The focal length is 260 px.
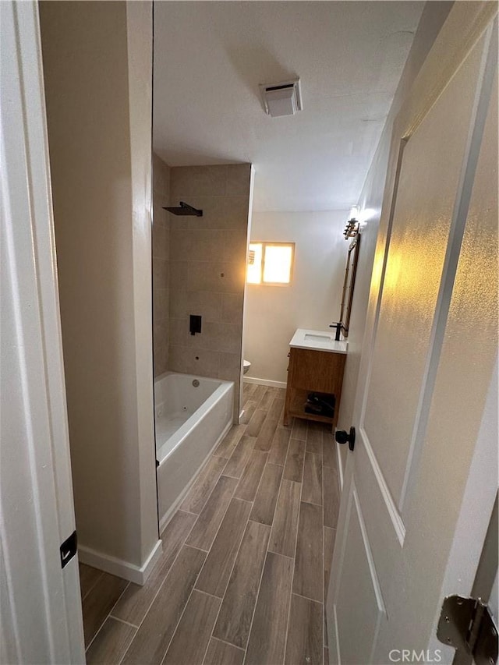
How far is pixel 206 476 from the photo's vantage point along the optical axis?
206 cm

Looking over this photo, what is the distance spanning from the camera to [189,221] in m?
2.59

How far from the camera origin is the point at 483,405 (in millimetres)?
329

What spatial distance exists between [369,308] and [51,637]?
125 cm

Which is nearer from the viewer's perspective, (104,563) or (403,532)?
(403,532)

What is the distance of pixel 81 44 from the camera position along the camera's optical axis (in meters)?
0.93

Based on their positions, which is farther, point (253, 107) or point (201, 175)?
point (201, 175)

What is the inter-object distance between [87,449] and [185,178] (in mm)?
2467

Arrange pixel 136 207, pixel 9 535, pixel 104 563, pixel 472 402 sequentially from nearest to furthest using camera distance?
pixel 472 402
pixel 9 535
pixel 136 207
pixel 104 563

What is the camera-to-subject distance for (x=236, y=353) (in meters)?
2.71

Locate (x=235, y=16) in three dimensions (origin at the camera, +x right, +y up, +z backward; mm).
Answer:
(-56, 1299, -1059)

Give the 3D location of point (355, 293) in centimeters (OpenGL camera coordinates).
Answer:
(96, 35, -233)

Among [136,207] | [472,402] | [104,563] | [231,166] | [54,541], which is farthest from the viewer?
[231,166]

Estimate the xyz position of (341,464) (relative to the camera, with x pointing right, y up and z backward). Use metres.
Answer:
(0.76, -1.09, -2.12)

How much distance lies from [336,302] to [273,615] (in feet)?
10.2

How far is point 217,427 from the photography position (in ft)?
7.97

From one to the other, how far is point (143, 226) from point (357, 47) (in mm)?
1256

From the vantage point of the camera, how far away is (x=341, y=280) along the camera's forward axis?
11.3 ft

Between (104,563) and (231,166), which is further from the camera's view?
(231,166)

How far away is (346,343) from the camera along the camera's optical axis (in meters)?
2.76

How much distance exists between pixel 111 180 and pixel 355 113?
1.53 meters

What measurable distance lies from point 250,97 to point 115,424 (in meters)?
1.92

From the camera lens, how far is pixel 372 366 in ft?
2.92
